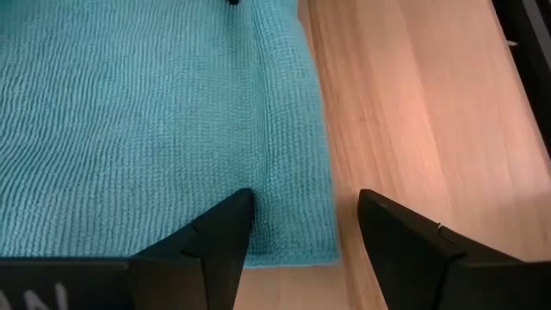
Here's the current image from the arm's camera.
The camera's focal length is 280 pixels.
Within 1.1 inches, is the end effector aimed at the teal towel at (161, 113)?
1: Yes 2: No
2
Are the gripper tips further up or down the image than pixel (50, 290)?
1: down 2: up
2
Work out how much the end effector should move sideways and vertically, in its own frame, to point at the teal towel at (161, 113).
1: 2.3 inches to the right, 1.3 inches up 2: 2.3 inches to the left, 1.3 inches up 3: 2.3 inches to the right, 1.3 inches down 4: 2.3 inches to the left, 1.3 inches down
2
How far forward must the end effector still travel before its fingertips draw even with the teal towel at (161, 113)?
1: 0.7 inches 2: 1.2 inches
1
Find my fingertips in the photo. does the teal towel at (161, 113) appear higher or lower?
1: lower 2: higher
2
